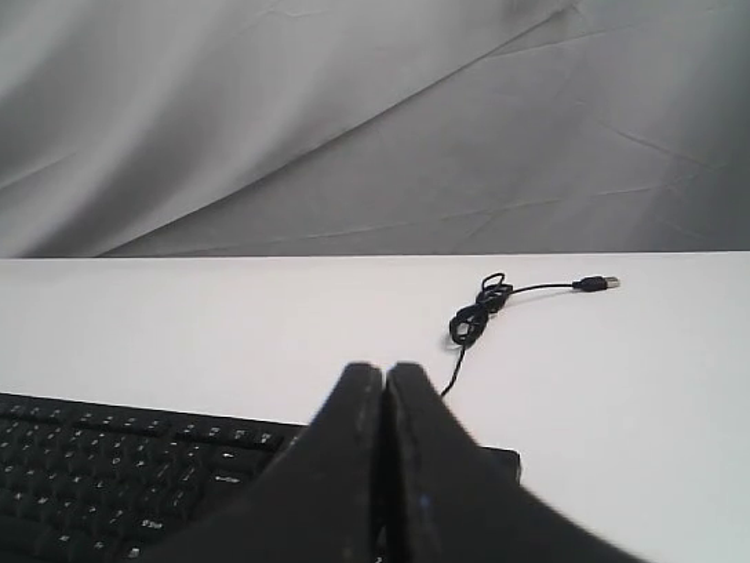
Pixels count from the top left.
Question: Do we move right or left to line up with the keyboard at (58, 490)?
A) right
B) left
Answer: B

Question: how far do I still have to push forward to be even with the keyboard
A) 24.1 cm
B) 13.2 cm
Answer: A

